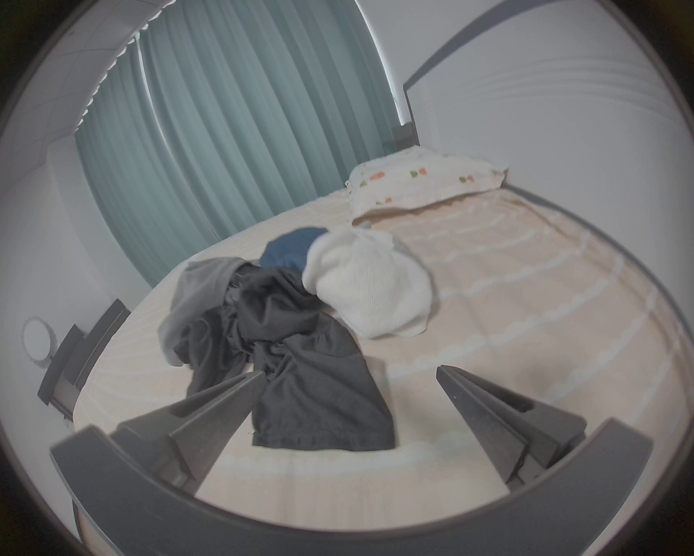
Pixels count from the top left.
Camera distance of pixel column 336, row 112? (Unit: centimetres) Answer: 99.2 cm.
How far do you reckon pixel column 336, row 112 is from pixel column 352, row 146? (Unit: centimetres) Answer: 26.1 cm.
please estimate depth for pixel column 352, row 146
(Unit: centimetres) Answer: 115.4 cm.
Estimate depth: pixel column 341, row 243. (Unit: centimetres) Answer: 19.7 cm.
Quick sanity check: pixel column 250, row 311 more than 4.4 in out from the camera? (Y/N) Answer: Y.
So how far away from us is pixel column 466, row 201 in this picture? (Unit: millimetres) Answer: 397 mm.
